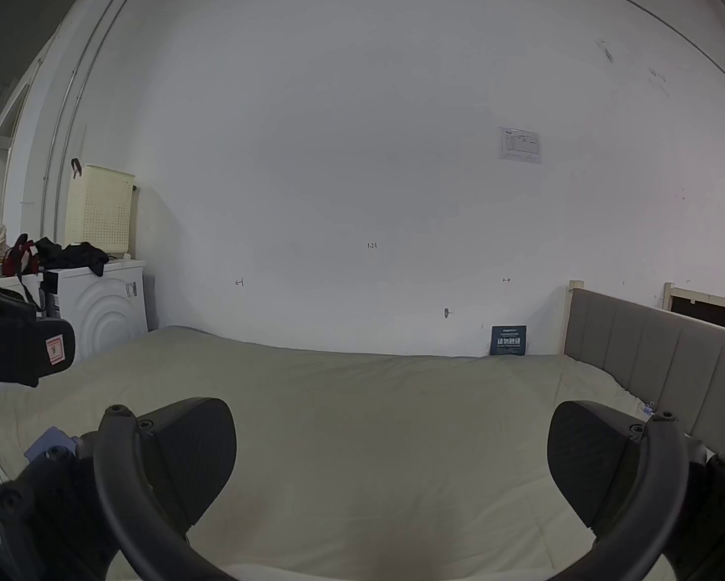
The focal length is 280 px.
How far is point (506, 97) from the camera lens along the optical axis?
1.00 meters

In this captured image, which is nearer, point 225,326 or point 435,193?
point 435,193

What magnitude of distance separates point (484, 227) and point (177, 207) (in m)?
1.56

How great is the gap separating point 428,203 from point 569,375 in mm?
896

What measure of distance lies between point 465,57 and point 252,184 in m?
1.21

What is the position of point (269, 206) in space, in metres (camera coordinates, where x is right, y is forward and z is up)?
(-0.434, 1.221, 0.378)

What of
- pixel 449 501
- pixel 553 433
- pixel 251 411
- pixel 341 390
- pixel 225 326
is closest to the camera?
pixel 553 433

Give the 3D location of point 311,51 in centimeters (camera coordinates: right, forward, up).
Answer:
(-30.3, 107.6, 119.2)

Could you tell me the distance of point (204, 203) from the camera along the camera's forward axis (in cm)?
126.4

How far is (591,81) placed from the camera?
0.89 meters

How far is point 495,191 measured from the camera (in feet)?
3.56

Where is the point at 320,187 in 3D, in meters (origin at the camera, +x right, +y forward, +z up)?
(-0.193, 1.180, 0.449)

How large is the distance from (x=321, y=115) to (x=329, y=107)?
55 mm

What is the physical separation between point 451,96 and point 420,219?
610mm

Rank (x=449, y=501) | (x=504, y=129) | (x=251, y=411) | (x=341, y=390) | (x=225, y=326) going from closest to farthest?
1. (x=449, y=501)
2. (x=251, y=411)
3. (x=341, y=390)
4. (x=504, y=129)
5. (x=225, y=326)

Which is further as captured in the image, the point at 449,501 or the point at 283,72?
the point at 283,72

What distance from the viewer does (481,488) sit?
1.423ft

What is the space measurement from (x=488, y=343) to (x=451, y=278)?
0.35m

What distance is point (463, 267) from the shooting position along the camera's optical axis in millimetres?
1153

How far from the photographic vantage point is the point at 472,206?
1.11 m

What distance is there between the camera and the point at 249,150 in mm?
1195

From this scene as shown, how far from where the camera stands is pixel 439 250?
3.791 ft

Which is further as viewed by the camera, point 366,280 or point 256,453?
point 366,280
